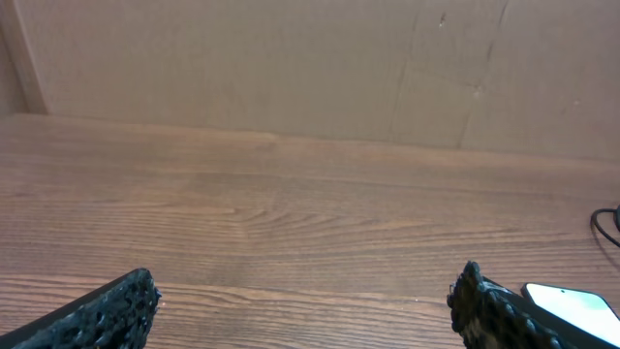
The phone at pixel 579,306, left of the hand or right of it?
right
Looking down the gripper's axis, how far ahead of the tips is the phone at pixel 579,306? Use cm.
14 cm
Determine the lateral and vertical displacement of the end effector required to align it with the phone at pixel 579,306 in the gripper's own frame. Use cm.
right: 26 cm; down: 17 cm
